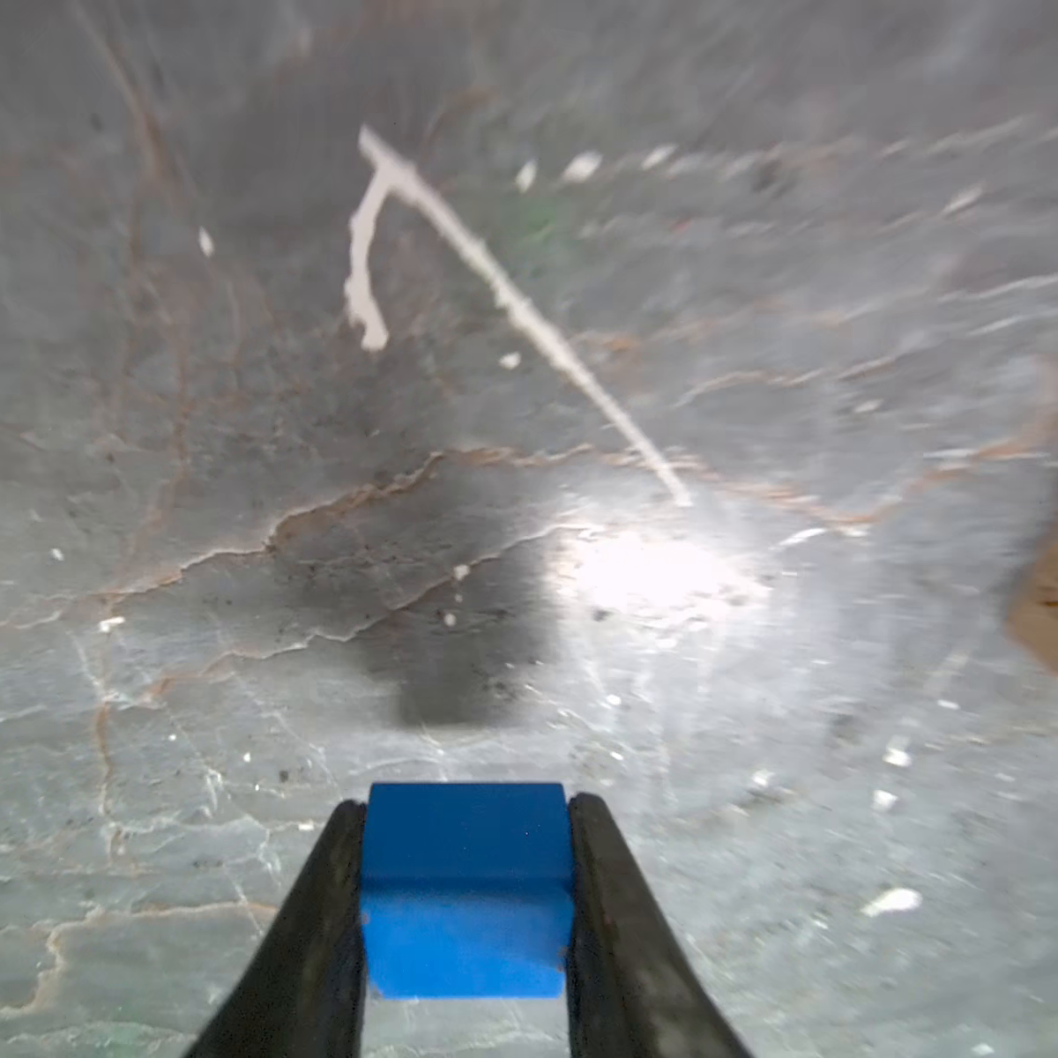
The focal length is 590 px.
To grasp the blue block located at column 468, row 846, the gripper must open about 2.7 centimeters.
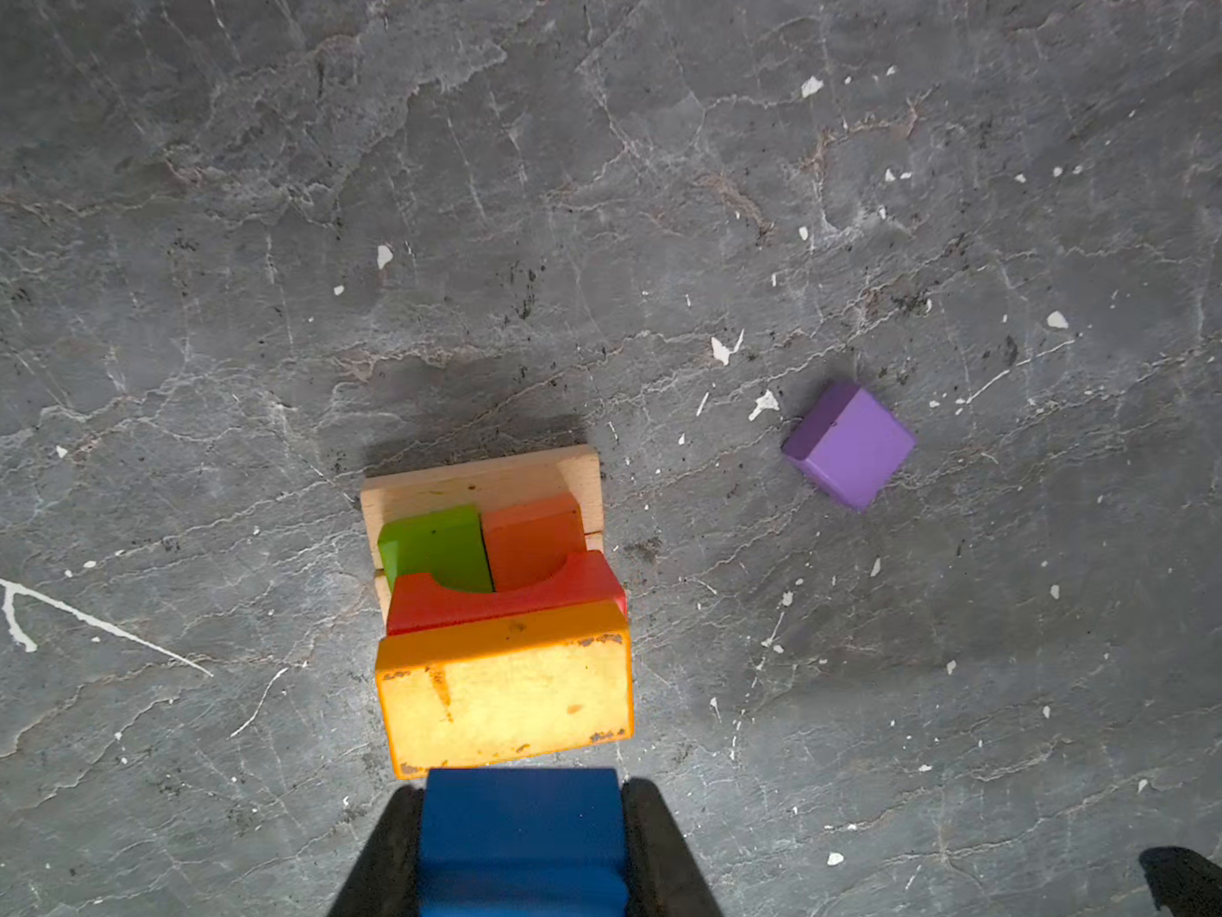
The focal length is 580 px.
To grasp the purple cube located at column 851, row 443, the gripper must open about 3.4 centimeters.
